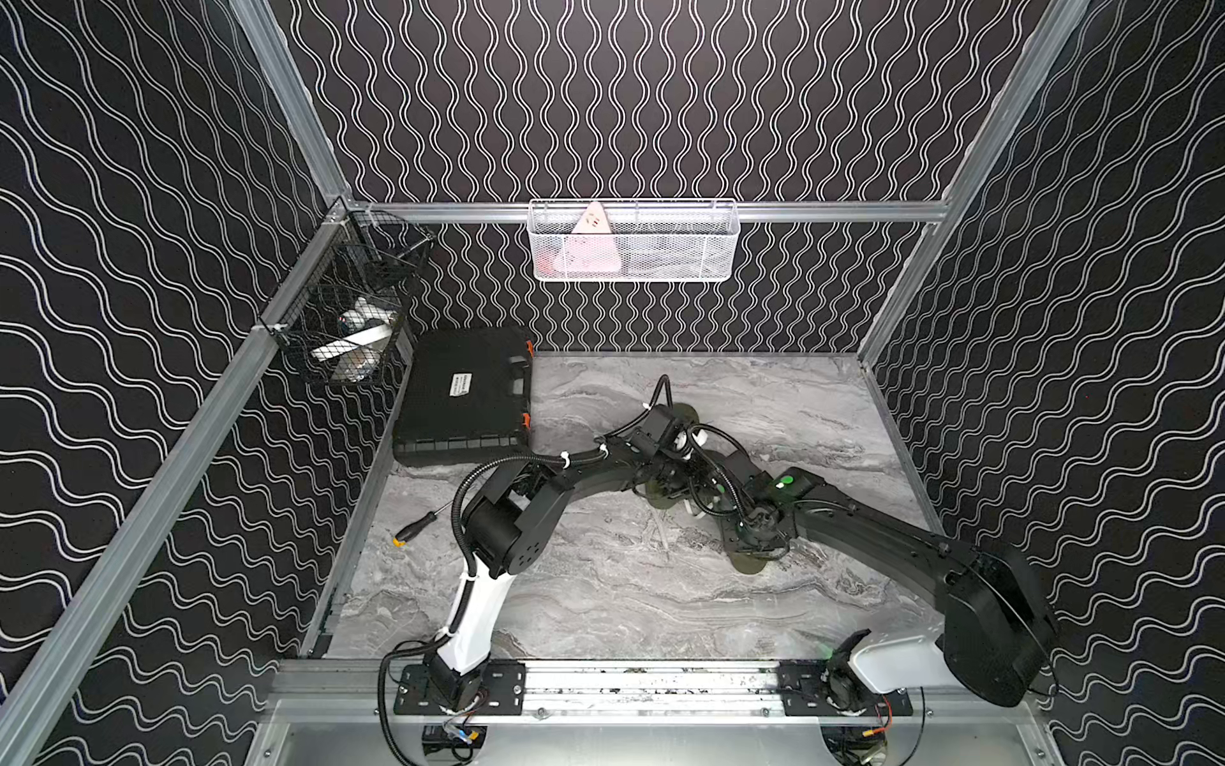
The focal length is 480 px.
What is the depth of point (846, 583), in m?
0.871
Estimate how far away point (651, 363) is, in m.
1.219
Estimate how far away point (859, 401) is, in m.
1.145
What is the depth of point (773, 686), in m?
0.773
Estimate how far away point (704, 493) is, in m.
0.851
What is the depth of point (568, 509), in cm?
96.3
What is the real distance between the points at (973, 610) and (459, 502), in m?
0.501
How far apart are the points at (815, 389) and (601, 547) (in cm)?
65.5
